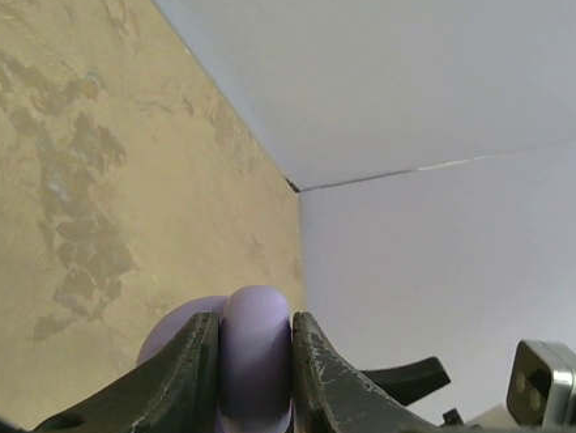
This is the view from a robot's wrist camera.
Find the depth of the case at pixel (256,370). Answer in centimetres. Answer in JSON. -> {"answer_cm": 13.1}
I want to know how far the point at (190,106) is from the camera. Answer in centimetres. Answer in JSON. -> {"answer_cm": 54.1}
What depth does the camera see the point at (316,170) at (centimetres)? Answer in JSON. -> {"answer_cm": 90.0}
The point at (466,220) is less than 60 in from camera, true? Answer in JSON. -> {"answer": true}
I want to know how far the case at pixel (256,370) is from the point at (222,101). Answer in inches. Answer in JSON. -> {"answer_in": 21.6}
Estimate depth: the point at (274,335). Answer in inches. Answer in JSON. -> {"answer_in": 5.4}
